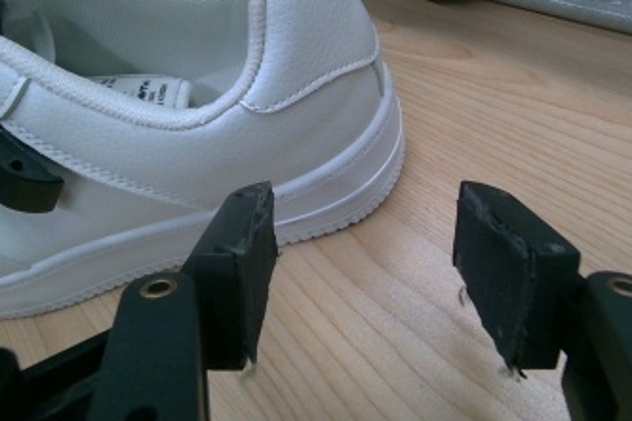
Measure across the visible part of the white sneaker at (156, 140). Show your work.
Real size ≈ 12.8 cm
Endpoints: (21, 140), (402, 140)
Size in pixels = 402 - 21 = 381 px
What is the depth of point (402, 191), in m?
0.174
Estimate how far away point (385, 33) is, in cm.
23.3
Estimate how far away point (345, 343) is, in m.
0.146
